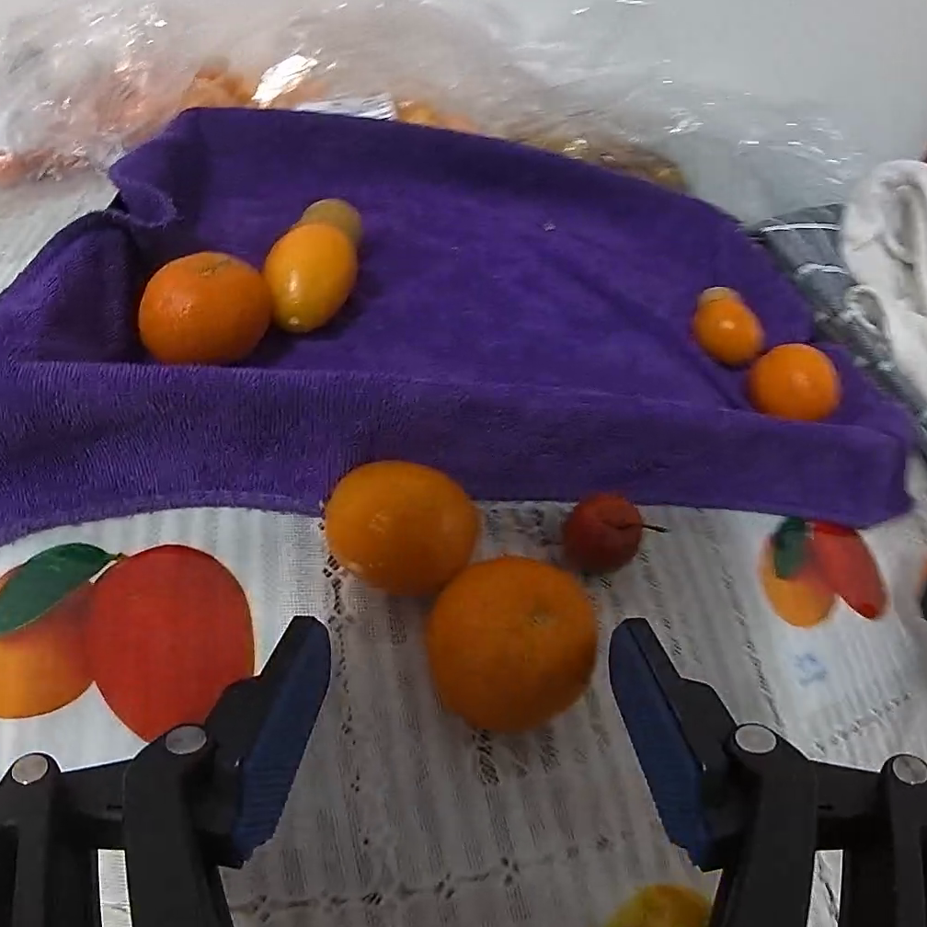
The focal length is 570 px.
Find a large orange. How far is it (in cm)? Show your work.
Pixel: (399, 524)
Endpoints: (338, 483), (463, 567)
Size in the image = sqrt((463 - 338)^2 + (567 - 483)^2) = 151 px
Physical size: about 3.4 cm
Depth = focal length * physical size / size in the image = 570 * 3.4 / 151 = 12.8 cm
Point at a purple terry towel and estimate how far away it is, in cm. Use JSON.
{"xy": [512, 341], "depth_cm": 20.8}
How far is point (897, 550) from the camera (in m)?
0.214
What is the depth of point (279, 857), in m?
0.094
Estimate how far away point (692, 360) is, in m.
0.235
